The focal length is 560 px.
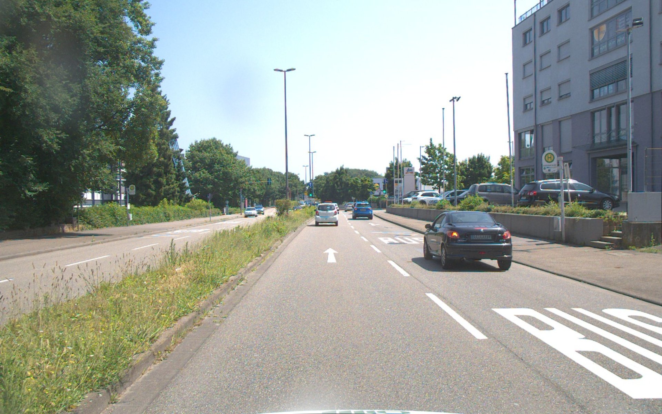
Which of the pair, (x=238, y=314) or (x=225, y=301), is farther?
(x=225, y=301)

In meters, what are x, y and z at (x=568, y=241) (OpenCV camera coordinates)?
(8.15, 1.26, 19.52)

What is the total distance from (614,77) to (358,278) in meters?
34.4

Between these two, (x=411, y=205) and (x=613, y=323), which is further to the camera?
(x=411, y=205)

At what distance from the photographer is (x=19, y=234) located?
94.8 feet

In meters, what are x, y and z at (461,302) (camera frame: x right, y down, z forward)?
(1.97, 1.49, 8.80)

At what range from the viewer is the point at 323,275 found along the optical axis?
11954mm

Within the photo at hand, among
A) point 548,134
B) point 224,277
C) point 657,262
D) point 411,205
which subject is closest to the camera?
point 224,277

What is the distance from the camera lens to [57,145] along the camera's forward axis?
28.3 metres

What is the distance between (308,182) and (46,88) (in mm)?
51198

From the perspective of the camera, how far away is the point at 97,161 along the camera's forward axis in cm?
2842

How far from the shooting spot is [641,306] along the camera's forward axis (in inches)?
336

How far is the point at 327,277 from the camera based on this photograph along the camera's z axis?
11752 millimetres

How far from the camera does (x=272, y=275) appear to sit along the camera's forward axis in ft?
39.1

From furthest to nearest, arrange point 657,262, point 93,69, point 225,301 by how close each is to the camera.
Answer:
point 93,69 → point 657,262 → point 225,301

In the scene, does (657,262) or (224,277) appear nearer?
(224,277)

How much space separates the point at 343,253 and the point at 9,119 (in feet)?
57.3

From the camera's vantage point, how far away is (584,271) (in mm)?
12494

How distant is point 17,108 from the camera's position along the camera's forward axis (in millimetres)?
24043

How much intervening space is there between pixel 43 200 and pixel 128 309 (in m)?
26.9

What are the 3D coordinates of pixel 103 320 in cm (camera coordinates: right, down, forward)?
(-247, 118, 590)

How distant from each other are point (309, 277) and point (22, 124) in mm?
19200

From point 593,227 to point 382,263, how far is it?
7872 mm
